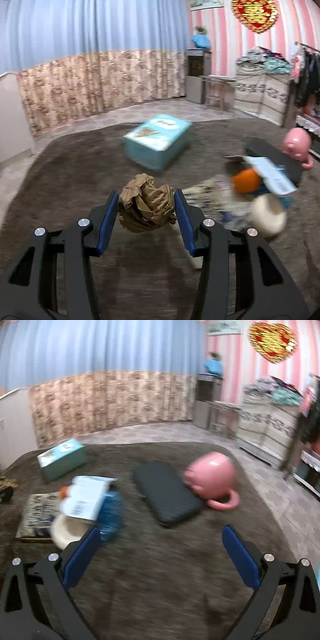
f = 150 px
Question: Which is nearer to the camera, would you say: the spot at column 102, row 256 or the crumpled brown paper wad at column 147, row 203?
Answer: The crumpled brown paper wad at column 147, row 203.

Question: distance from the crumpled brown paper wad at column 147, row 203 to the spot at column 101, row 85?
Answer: 2.3 m.

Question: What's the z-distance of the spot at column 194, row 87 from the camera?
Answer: 2.5 m.

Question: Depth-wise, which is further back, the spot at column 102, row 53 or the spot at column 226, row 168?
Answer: The spot at column 102, row 53.

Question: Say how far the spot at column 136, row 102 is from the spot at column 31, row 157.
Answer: 1.8 m.

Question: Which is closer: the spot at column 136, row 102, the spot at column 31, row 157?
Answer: The spot at column 31, row 157.

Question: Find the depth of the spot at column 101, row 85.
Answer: 1.9 m.

